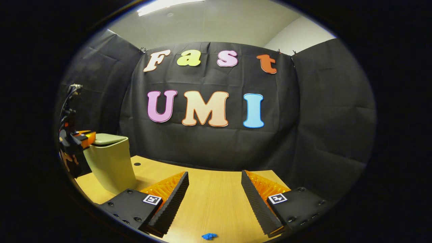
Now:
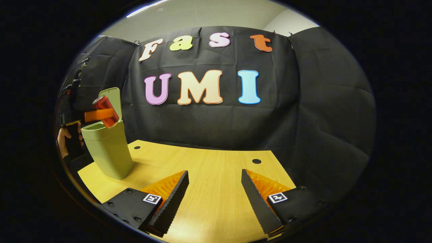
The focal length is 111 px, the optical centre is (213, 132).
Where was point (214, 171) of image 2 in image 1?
[223, 194]
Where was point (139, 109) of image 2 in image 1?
[140, 125]
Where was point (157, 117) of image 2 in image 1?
[158, 136]
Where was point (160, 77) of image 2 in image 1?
[165, 93]
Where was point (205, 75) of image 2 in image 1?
[212, 96]
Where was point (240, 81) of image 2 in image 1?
[246, 104]
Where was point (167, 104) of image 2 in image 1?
[170, 123]
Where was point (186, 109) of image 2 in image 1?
[190, 130]
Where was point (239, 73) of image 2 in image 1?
[245, 96]
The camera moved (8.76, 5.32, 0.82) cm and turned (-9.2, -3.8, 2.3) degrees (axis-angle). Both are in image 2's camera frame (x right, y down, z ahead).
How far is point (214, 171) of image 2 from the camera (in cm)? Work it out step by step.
In image 1: (223, 194)
Lens distortion: too large to triangulate
Estimated depth ≈ 49.4 cm
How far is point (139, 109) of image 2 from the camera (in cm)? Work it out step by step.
In image 1: (140, 125)
Lens distortion: too large to triangulate
Estimated depth ≈ 85.1 cm
